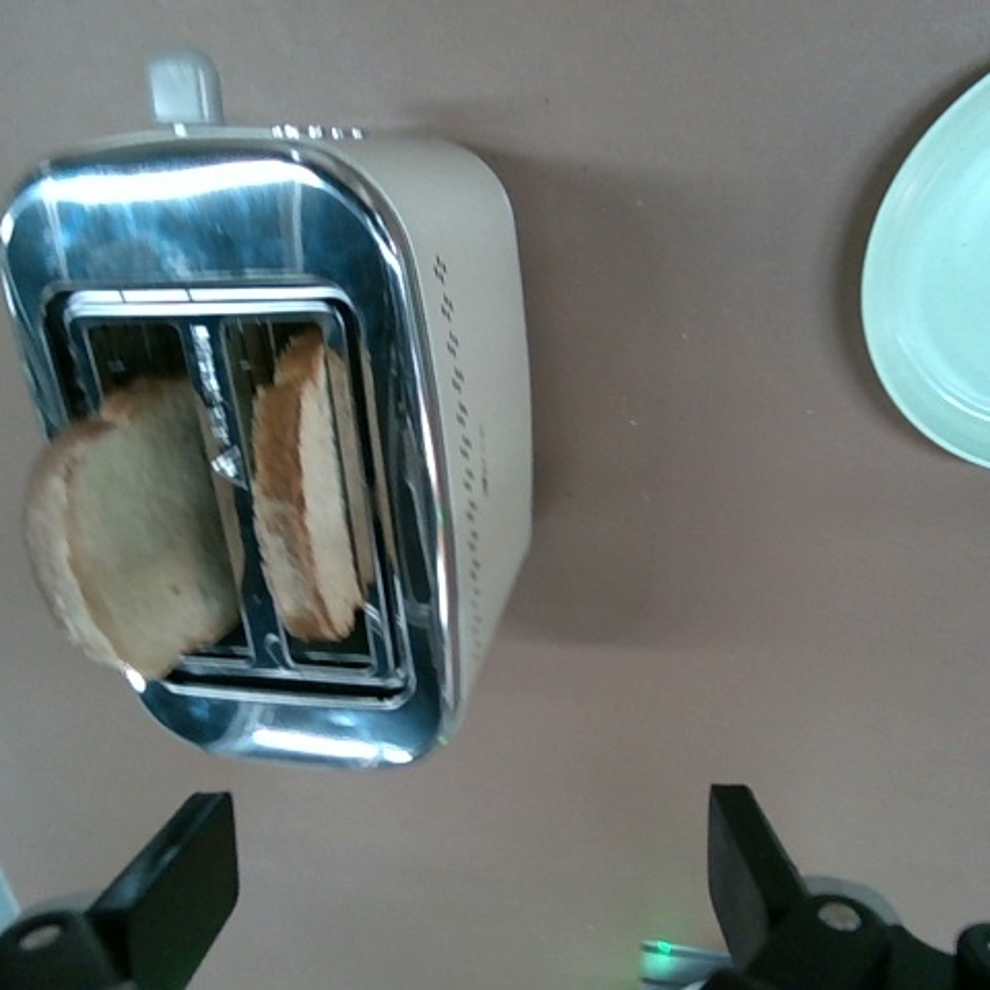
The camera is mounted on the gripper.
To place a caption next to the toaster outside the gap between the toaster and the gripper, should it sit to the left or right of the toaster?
Left
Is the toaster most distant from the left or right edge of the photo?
Right
